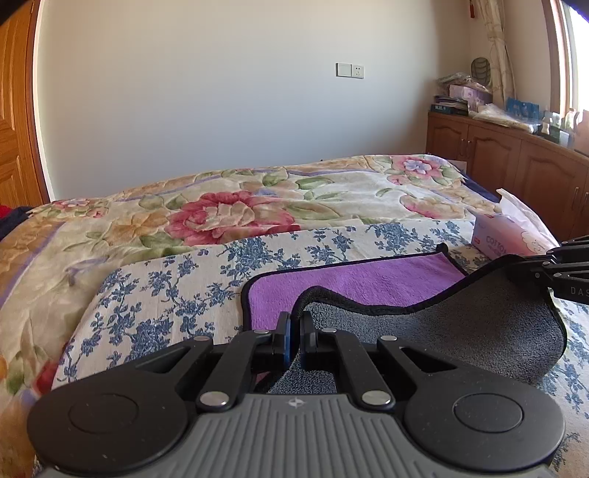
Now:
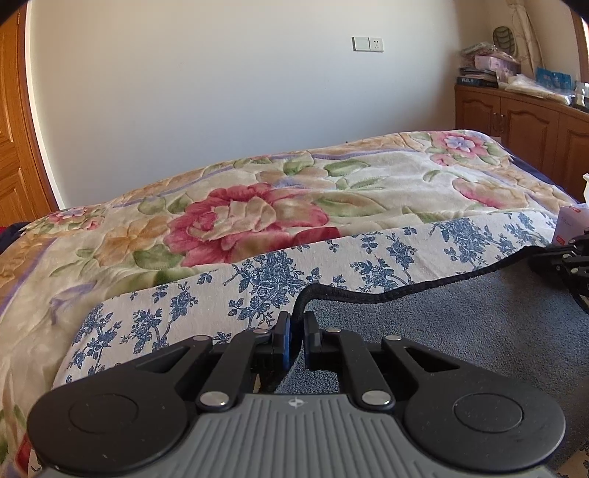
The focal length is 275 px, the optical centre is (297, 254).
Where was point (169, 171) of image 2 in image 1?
[157, 174]
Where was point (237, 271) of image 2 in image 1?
[227, 248]
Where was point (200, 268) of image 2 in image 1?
[198, 247]
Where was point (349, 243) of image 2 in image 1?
[305, 234]
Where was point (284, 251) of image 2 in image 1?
[259, 237]
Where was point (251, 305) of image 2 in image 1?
[236, 268]
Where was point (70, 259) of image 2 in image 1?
[80, 239]
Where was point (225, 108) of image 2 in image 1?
[214, 121]
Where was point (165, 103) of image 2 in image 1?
[160, 111]
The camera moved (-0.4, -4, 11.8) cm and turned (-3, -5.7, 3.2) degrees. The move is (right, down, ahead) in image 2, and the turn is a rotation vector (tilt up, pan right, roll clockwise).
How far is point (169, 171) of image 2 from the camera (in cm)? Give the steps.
In image 1: (157, 174)
Lens distortion: too large to triangulate
Depth by eye ≈ 124.9 cm
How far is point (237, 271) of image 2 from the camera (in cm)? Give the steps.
In image 1: (227, 248)
Lens distortion: small
With the camera's turn undone = (227, 248) rotated by (3, 5.7, -3.2) degrees = (255, 237)
Parallax in y = 237 - 271 = -34 px
Pixels from centre = 237 - 254 = -17 px
Depth = (focal length × move down - pixels from centre × move ahead) / parallax = (275 × (-4) - (-17) × 11.8) / (-34) = (-1100 - (-200.6)) / (-34) = -899.4 / (-34) = 26.5 cm
